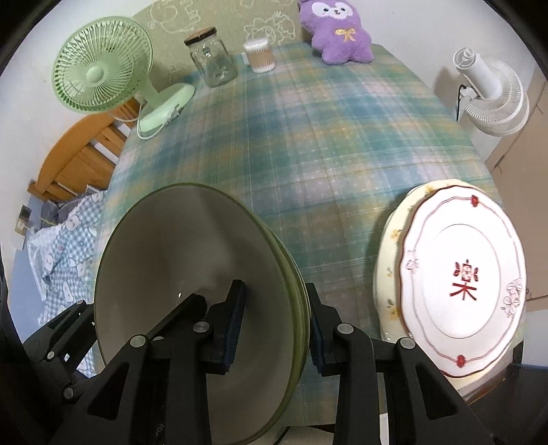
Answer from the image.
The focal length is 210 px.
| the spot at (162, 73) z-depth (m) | 0.399 |
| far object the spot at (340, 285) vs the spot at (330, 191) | spot at (330, 191) |
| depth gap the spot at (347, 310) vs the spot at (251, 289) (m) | 0.075 |
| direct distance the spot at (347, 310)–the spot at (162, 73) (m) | 0.683 |
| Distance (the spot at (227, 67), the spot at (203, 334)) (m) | 0.481 |
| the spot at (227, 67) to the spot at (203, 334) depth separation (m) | 0.266 |
